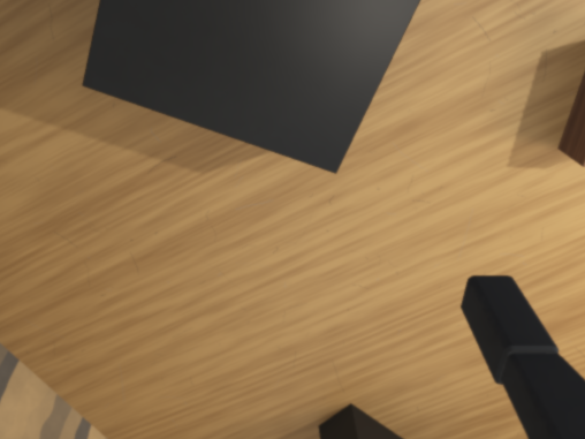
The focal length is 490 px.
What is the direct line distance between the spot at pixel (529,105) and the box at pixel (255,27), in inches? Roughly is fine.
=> approx. 10 inches
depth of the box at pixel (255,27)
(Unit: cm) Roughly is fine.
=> approx. 29 centimetres
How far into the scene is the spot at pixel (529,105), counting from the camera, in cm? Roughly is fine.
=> approx. 40 centimetres
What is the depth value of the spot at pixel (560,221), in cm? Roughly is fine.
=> approx. 46 centimetres
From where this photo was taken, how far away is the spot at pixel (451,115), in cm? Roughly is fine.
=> approx. 40 centimetres
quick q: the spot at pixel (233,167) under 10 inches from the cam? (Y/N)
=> N
